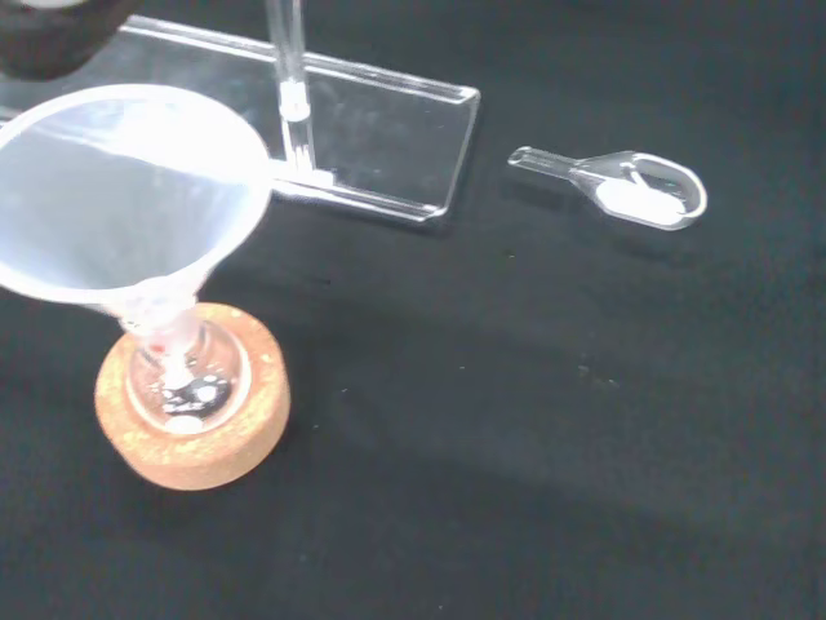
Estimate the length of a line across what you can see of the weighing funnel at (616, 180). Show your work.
True span ≈ 11.0 cm
Edges: (513, 151), (706, 206)
Span in the image = sqrt((706 - 513)^2 + (206 - 151)^2) = 201 px
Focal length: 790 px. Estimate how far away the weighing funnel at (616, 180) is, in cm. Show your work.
Depth = focal length * true span / span in the image = 790 * 11.0 / 201 = 43.2 cm
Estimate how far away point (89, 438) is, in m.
0.359
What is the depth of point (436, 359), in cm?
38.7
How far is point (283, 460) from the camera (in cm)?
35.8
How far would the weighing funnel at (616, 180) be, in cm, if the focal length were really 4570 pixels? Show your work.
Depth = focal length * true span / span in the image = 4570 * 11.0 / 201 = 250.1 cm
